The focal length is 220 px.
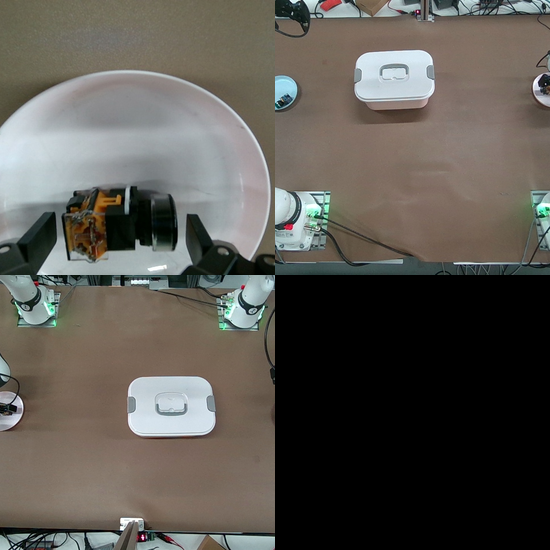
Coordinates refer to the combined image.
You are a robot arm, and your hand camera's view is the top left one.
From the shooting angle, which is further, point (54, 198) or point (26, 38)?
point (54, 198)

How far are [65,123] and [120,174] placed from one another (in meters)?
0.048

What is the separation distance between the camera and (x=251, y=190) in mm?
150

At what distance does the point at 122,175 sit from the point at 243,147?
0.080 m

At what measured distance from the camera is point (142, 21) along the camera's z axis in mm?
126

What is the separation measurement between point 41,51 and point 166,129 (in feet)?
0.285

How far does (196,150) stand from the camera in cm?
14.6

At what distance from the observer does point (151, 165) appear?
0.148 metres

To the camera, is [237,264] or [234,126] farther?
[234,126]

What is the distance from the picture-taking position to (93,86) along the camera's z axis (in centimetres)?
12.5

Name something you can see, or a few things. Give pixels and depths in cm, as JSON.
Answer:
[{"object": "orange switch", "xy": [119, 223], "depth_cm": 12.7}, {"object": "white-looking plate", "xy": [125, 126], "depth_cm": 13.9}]

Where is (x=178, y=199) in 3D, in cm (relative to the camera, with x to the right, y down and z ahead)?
(2.9, 4.4, 15.7)

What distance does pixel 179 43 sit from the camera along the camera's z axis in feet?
0.428

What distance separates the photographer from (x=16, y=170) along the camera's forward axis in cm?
13.9

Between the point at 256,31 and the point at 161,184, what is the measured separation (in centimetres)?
11.3

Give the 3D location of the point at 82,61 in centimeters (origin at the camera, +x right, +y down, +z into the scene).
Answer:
(-3.2, -4.4, 13.0)

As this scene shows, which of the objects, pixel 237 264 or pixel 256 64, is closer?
pixel 237 264

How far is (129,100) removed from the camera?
0.133 meters
